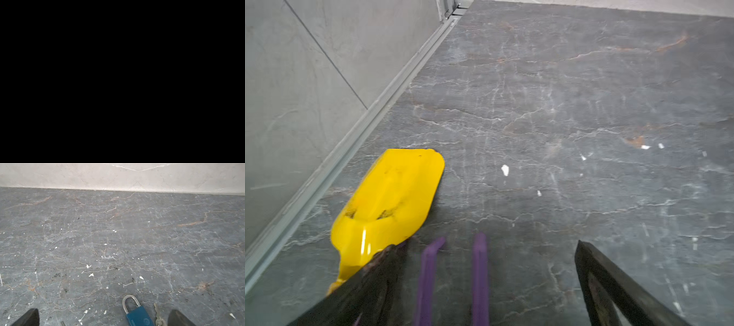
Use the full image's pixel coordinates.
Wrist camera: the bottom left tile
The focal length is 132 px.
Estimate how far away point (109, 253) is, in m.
0.338
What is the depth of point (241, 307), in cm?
23.8
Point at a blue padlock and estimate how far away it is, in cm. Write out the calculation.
Position in the image: (137, 321)
Endpoints: (127, 319), (144, 308)
Span in pixels = sqrt((144 - 127)^2 + (319 - 308)^2) = 20 px
Real span: about 3.6 cm
Depth = focal length * real span / span in pixels = 132 * 3.6 / 20 = 23.8 cm
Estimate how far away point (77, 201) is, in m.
0.499
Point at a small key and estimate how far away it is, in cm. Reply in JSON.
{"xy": [159, 321], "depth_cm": 23.5}
